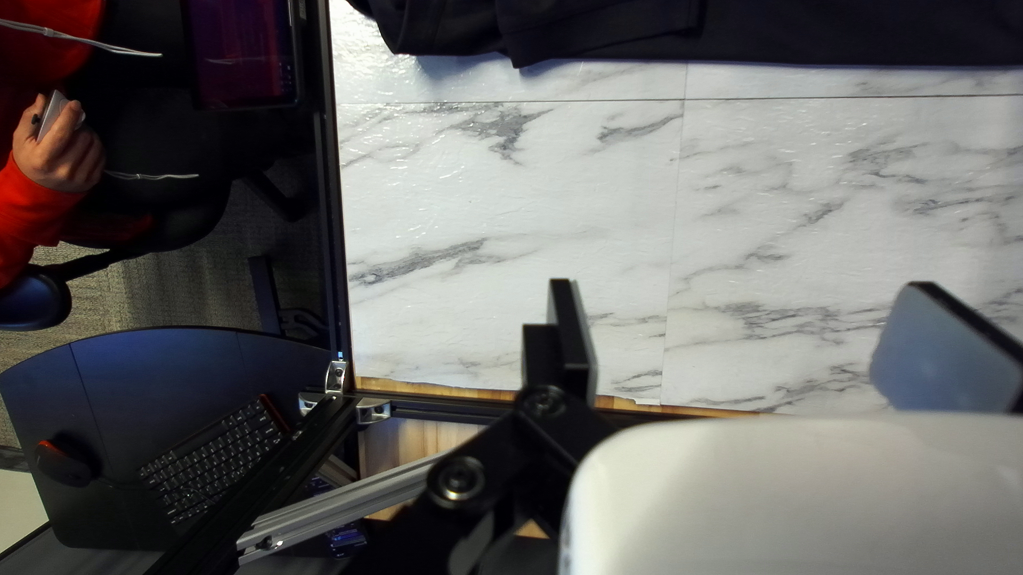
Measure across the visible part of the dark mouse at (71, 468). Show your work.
Physical size ≈ 9.9 cm
Endpoints: (36, 447), (91, 480)
Size in pixels = √((91 − 36)² + (480 − 447)²) = 64 px
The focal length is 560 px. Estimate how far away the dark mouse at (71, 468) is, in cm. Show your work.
Distance from the camera = focal length × physical size ÷ size in pixels = 560 × 9.9 ÷ 64 = 86.6 cm
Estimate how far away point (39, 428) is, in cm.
94.2
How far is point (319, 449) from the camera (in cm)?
48.5
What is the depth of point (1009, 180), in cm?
43.8
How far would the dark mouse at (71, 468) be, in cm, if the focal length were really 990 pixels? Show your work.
Distance from the camera = focal length × physical size ÷ size in pixels = 990 × 9.9 ÷ 64 = 153.1 cm
